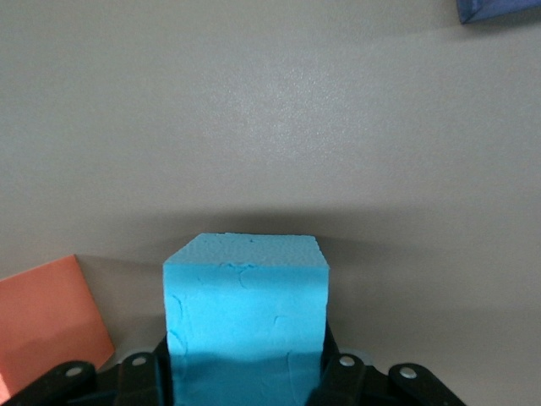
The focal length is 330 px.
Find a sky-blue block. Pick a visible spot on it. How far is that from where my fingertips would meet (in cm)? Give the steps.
Where the fingertips would meet: pixel (252, 330), depth ~ 16.4 cm
Sky-blue block: pixel (245, 295), depth ~ 11.3 cm
Ahead = object depth - fingertip depth = 11.3 - 16.4 = -5.1 cm
Right of the fingertips ~ 0.1 cm
Down from the fingertips ~ -3.2 cm
Straight-line distance = sqrt(ahead**2 + right**2 + down**2) = sqrt((-5.1)**2 + 0.1**2 + (-3.2)**2) = 6.0 cm
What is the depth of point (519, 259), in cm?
16.9
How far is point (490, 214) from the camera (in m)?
0.17
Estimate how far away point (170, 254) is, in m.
0.17
